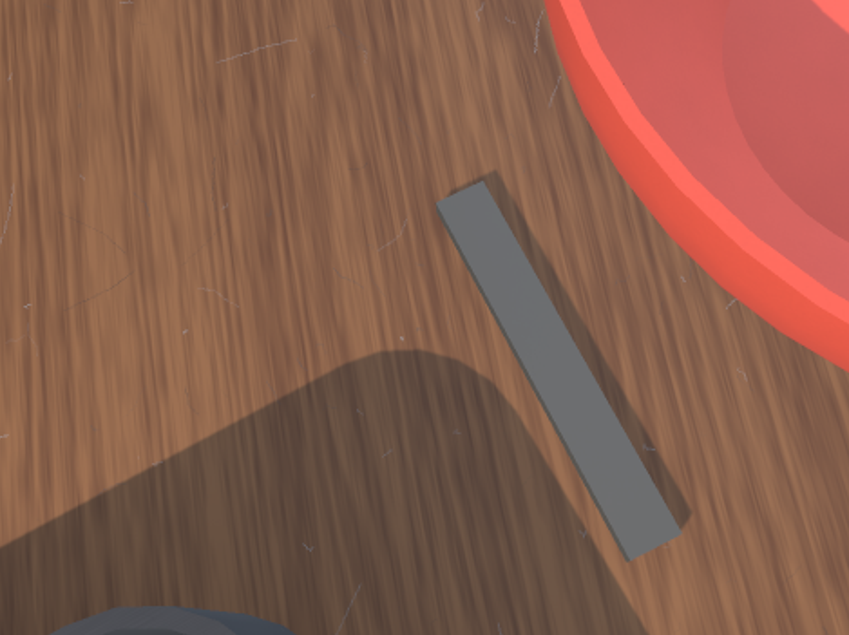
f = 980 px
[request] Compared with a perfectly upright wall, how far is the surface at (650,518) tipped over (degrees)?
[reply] Approximately 90 deg.
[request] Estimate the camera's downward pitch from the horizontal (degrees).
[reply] Approximately 72 deg.
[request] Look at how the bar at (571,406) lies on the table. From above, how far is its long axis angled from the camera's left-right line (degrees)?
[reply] Approximately 64 deg.
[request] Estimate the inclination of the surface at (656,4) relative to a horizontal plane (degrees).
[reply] Approximately 40 deg.
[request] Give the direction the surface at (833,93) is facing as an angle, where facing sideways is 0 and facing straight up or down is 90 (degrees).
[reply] Approximately 90 deg.
